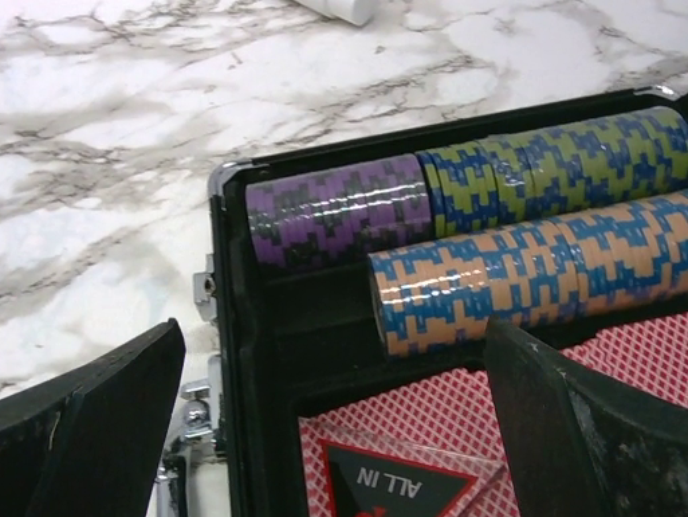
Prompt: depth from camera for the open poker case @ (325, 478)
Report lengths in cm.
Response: 16.8 centimetres.

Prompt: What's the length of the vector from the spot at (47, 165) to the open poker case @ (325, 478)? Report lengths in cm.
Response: 22.5 centimetres.

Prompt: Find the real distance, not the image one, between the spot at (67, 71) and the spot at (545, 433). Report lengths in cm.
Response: 34.1 centimetres.

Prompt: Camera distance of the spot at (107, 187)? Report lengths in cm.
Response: 27.1 centimetres.

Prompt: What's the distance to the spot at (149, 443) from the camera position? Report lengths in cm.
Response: 12.4 centimetres.

